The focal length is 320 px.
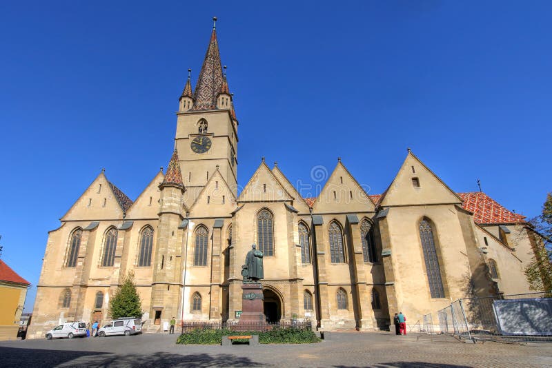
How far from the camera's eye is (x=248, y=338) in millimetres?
14062

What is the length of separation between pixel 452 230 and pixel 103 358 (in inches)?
962

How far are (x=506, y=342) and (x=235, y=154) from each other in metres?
35.5

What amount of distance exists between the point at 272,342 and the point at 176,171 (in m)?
19.5

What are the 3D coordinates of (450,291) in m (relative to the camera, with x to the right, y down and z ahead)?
(12.73, 7.81, 23.39)

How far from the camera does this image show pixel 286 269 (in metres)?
24.1

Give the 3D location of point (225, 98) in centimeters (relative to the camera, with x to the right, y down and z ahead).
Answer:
(-655, -1110, 4153)

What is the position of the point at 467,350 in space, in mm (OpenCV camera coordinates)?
(6695, 5826, 11242)

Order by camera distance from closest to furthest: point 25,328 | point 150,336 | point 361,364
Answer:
1. point 361,364
2. point 150,336
3. point 25,328

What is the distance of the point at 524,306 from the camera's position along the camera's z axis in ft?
47.0

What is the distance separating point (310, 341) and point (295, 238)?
36.3 ft

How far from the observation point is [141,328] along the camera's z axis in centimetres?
2428

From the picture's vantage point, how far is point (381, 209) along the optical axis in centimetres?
2666

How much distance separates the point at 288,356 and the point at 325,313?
1432cm

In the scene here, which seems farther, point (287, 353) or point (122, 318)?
point (122, 318)

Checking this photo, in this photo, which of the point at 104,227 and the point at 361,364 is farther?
the point at 104,227

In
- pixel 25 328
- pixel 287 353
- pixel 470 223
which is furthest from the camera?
pixel 25 328

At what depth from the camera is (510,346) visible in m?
12.0

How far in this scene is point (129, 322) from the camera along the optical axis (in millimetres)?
23266

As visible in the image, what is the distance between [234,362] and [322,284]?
16.1m

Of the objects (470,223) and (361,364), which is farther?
(470,223)

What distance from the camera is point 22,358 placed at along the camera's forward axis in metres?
11.1

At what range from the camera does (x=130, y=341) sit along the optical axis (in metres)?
17.3
